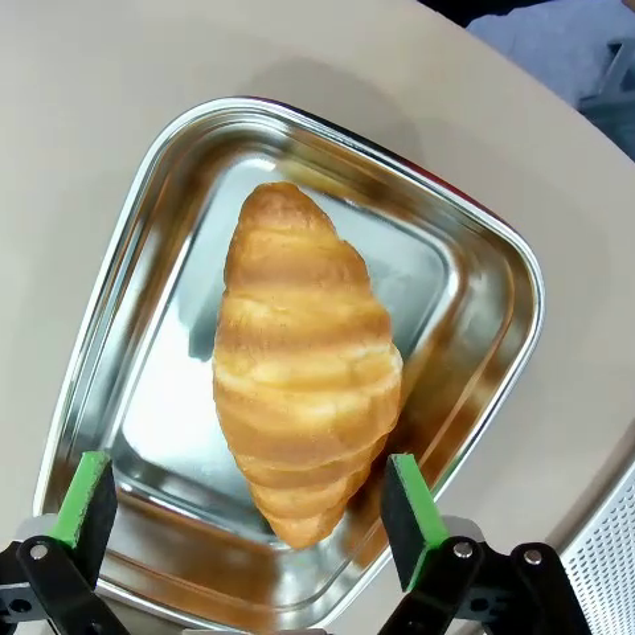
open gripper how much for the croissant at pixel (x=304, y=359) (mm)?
64

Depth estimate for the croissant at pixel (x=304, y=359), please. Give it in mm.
146

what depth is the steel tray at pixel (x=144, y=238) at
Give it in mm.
143

